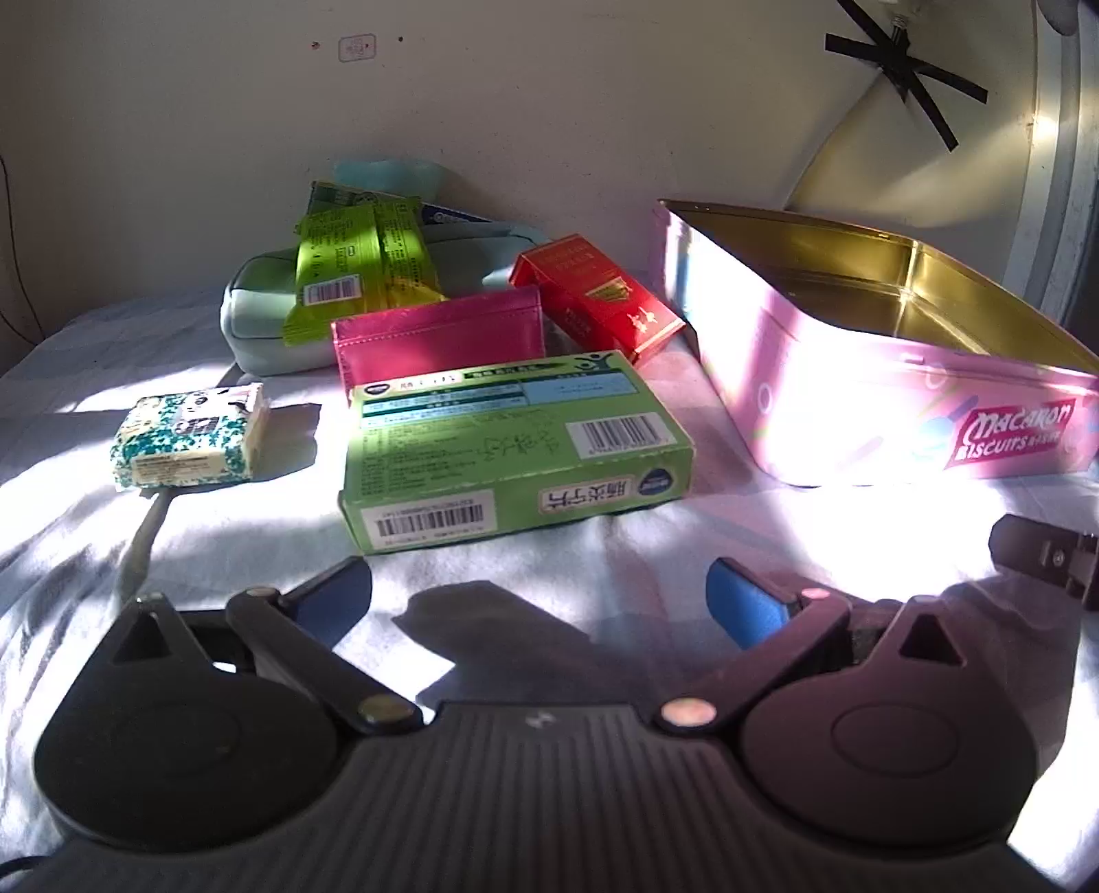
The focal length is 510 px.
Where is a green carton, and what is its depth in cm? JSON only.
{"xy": [508, 453], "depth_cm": 17.3}
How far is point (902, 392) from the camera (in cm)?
17.1
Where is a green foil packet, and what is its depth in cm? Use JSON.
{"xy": [358, 268], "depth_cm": 25.6}
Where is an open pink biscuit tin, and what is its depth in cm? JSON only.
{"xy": [858, 406], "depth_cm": 17.7}
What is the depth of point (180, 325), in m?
0.355
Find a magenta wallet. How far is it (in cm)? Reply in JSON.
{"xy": [439, 337], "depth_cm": 22.7}
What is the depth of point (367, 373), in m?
0.223
